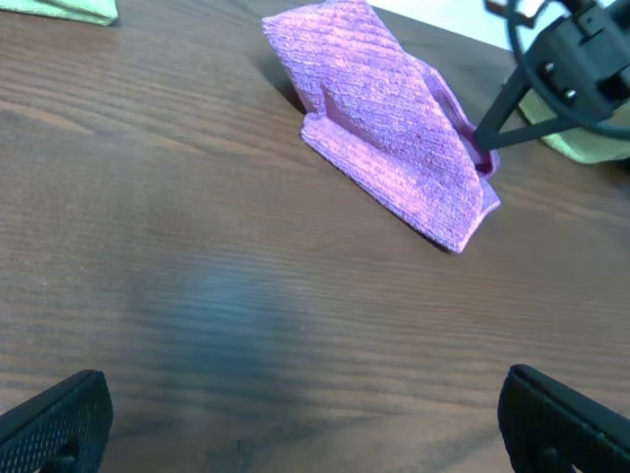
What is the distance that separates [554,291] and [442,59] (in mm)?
342

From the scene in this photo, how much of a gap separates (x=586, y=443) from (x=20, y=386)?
209 millimetres

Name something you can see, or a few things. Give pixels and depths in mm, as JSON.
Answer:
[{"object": "cloth", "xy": [386, 120], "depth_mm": 318}]

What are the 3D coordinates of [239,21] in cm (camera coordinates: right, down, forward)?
(-7.8, -22.1, 43.3)

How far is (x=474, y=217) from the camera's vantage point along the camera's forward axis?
32.5cm

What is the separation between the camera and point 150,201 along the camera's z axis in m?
0.264

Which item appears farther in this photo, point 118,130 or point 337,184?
point 337,184

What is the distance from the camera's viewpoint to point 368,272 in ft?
0.965

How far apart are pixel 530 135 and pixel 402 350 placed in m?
0.167

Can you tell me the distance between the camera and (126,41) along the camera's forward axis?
34.9 centimetres

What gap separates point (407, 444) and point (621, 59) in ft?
0.839

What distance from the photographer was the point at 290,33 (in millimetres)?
320

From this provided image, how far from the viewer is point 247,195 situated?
29.6 cm

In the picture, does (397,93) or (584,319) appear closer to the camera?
(397,93)

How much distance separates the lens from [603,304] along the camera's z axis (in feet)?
1.200

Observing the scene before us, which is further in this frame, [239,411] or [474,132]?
[474,132]

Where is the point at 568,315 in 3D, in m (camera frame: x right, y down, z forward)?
(0.200, 0.063, 0.342)

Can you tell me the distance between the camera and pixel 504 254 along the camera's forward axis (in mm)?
358
